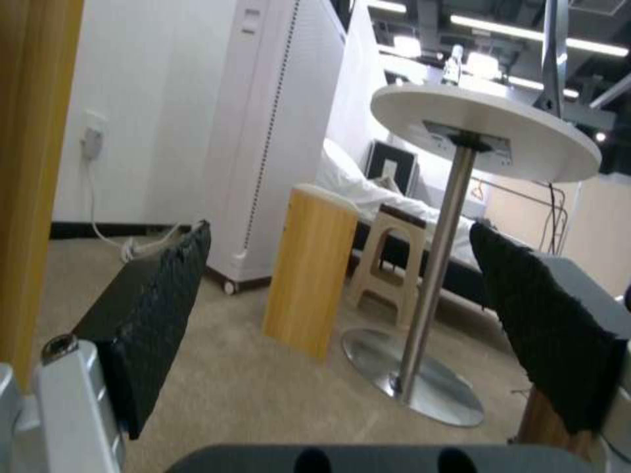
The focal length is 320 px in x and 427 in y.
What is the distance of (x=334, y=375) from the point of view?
106.9 cm

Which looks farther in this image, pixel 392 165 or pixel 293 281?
pixel 392 165

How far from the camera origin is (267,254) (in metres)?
1.514

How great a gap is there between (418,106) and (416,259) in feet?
2.854

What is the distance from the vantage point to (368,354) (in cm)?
129.6

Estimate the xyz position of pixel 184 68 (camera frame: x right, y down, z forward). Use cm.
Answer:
(-65.0, -61.6, 157.0)

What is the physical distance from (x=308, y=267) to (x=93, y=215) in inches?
37.05

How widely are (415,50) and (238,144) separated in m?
7.029

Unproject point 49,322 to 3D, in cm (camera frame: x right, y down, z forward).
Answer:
(-65.4, 16.1, 77.7)

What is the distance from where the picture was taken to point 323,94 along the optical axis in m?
1.617

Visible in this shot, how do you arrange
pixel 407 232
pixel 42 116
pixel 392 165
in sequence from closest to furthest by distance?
pixel 42 116 < pixel 407 232 < pixel 392 165

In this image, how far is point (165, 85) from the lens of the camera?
149.2 cm

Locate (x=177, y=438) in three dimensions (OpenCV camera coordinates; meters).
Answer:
(-0.271, 0.299, 0.619)

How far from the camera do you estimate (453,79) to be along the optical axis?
109.9 centimetres

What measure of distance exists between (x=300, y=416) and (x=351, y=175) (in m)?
1.796

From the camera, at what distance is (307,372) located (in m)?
1.023

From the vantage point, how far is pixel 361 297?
204.6cm

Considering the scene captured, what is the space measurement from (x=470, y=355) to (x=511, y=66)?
675.9 centimetres

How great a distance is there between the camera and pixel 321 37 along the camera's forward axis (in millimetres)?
1466

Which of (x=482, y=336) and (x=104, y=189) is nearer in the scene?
(x=104, y=189)

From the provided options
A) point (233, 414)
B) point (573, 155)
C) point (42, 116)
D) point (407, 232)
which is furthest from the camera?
point (407, 232)

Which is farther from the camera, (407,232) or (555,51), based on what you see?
(407,232)

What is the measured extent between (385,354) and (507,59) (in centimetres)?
729.7
